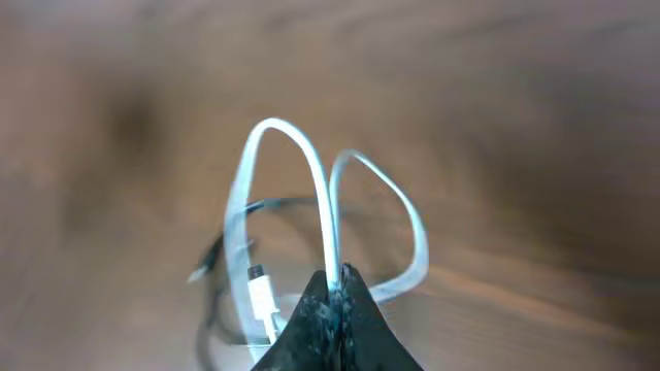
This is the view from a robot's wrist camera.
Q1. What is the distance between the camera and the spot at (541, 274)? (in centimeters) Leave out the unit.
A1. 26.2

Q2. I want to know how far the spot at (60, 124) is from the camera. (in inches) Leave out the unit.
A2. 16.7

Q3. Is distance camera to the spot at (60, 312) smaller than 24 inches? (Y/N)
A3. Y.

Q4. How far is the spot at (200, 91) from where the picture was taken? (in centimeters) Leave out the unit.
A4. 38.9

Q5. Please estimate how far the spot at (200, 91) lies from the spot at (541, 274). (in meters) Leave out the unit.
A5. 0.386

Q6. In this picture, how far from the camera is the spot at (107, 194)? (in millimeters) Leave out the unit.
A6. 376

